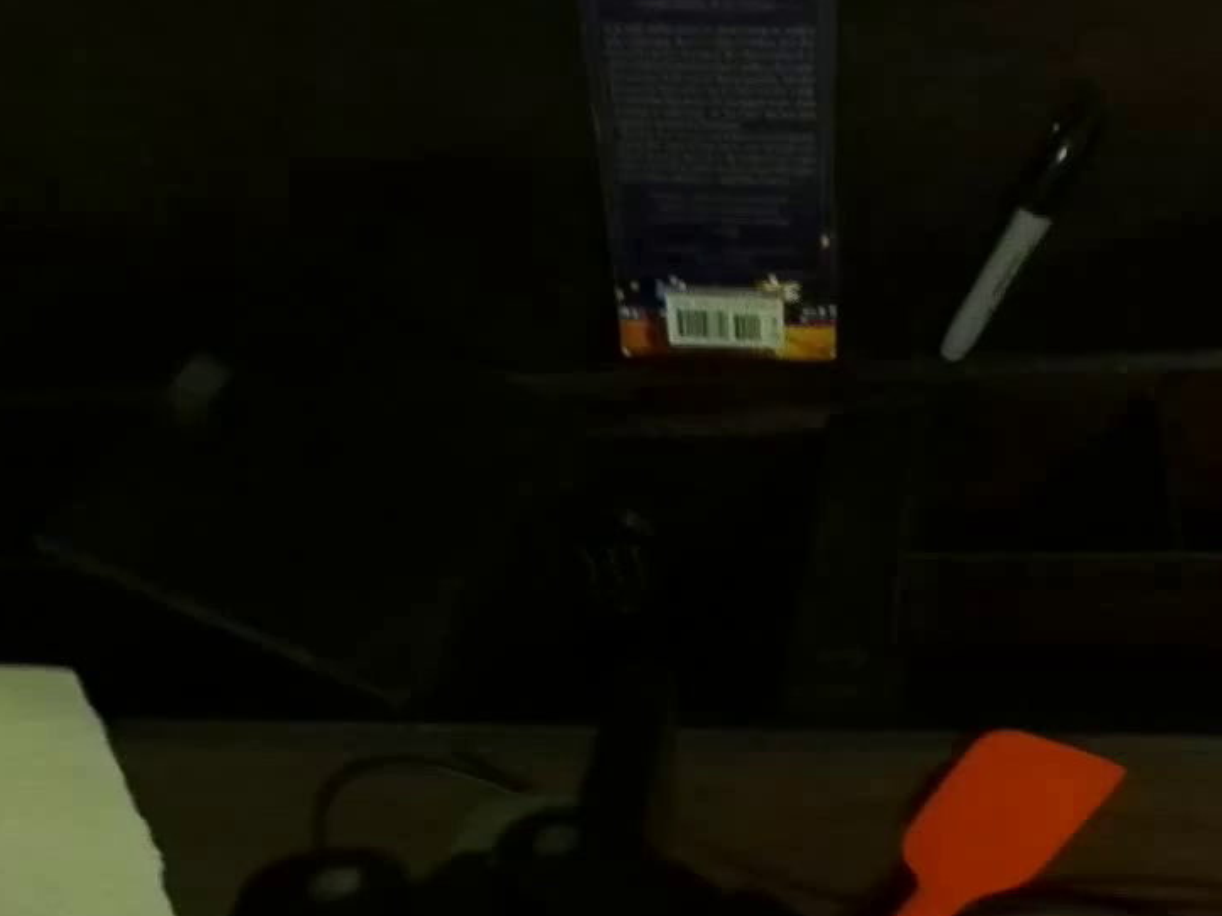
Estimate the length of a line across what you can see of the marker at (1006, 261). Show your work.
Actual span ≈ 13.5 cm
Opposite edges: (955, 360), (1091, 99)
Span in pixels = √((1091 − 955)² + (360 − 99)²) = 294 px
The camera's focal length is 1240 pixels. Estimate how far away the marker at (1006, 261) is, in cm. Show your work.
Depth = focal length × actual span ÷ span in pixels = 1240 × 13.5 ÷ 294 = 56.9 cm
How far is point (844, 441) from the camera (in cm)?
63.0
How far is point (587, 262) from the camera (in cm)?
61.9
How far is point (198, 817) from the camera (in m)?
0.52
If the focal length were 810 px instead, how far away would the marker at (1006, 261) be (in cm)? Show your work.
Depth = focal length × actual span ÷ span in pixels = 810 × 13.5 ÷ 294 = 37.2 cm
